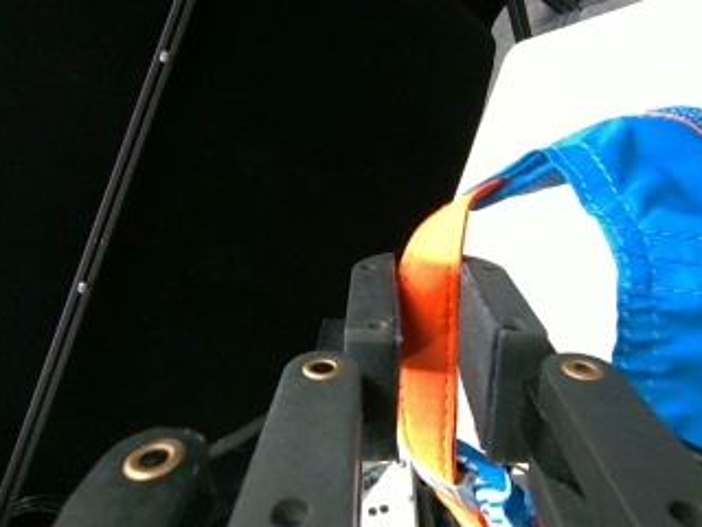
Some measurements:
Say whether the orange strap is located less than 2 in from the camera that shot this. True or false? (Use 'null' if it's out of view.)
False.
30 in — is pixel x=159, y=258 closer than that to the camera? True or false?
False.
